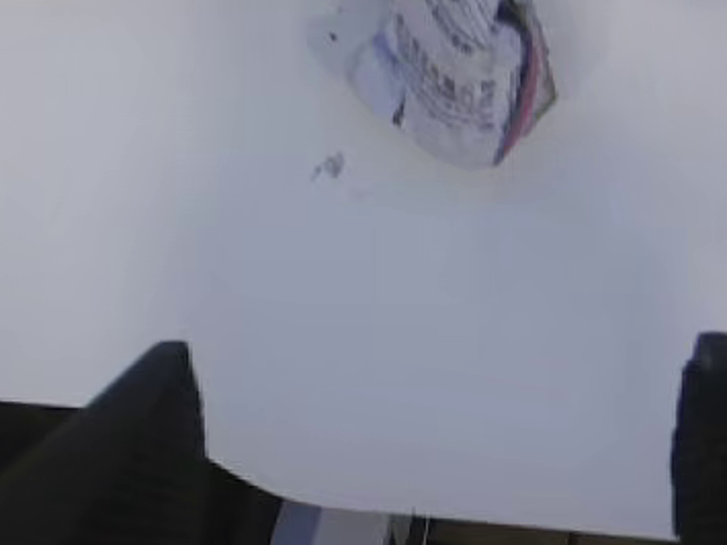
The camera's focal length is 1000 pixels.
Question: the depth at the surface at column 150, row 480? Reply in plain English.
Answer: Approximately 10.3 cm.

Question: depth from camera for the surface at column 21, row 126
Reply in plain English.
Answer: The depth is 22.5 cm.

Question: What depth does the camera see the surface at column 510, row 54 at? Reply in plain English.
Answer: Around 17.9 cm.

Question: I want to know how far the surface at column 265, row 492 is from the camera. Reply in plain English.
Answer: Roughly 27.8 cm.

